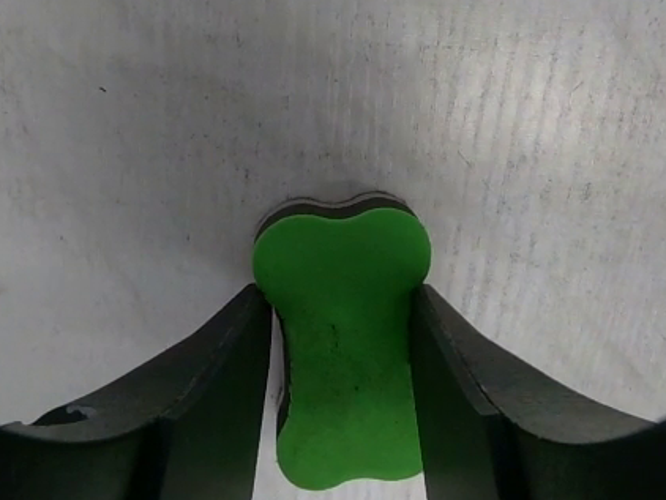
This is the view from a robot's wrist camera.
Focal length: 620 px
**Question:** What depth does the camera see pixel 523,251 at?
**Answer:** I'd say 6.1 inches.

**Question:** What distance is pixel 455,207 from the camera at?
**Answer:** 5.9 inches, roughly.

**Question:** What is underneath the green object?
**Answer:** A pale grey surface is underneath the green object.

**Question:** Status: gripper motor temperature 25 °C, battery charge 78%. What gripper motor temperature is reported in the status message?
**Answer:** The reported gripper motor temperature is 25 °C.

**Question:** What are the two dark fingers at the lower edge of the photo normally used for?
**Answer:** Gripping and holding objects.

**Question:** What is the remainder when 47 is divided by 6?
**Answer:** The remainder is 5.

**Question:** How far back from the lens is the small green eraser at 343,366?
**Answer:** I'd say 5.6 inches.

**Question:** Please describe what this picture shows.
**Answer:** The picture shows a green object with a narrowed middle and rounded corners between two dark gripper fingers, above a pale grey surface with faint lines and specks.

**Question:** Find which of pixel 483,428 and pixel 583,343 lies farther from the camera.
**Answer:** My answer is pixel 583,343.

